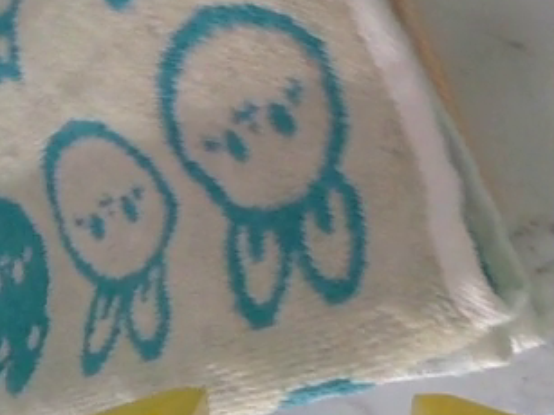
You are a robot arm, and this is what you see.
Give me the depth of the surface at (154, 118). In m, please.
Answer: roughly 0.162 meters
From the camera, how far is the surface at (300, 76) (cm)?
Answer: roughly 13.5 centimeters
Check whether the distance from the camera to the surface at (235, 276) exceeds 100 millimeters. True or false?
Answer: true
